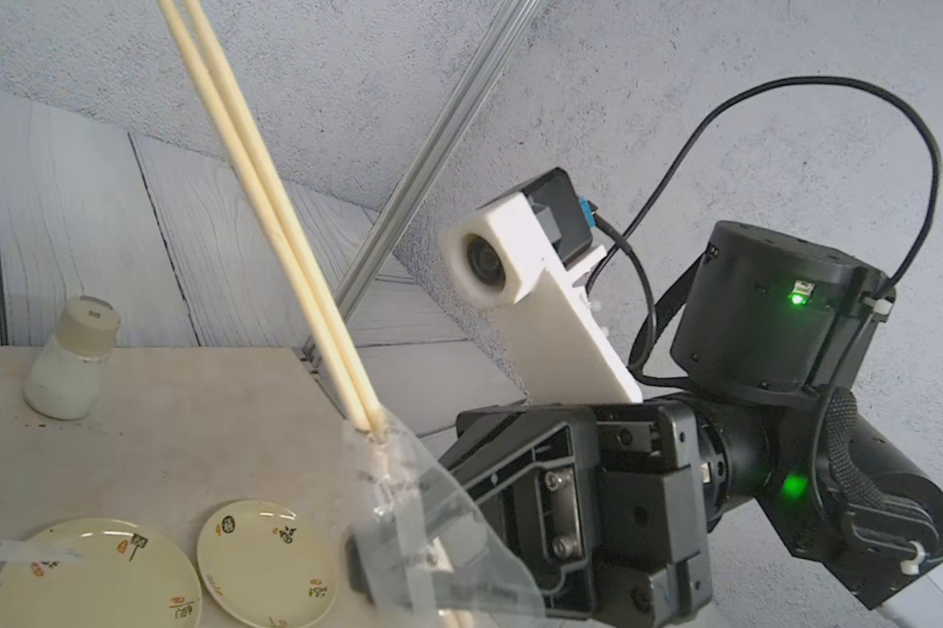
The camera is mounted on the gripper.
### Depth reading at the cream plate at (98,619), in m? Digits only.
0.474

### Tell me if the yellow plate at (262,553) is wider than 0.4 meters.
no

